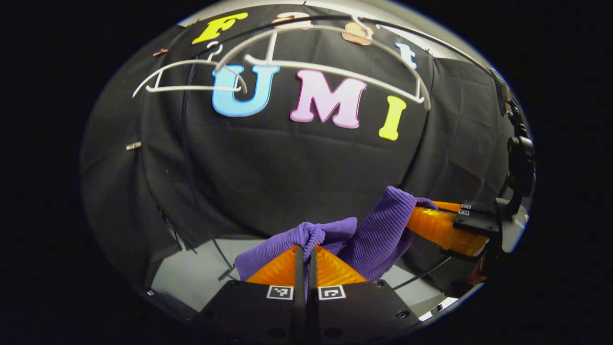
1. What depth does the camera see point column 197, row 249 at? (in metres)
0.716
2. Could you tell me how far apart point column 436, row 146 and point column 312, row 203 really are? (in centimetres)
94.7
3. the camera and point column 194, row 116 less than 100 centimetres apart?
yes
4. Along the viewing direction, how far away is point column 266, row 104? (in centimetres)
58.7
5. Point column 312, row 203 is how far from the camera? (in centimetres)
84.1
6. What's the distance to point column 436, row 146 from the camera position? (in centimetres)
75.2
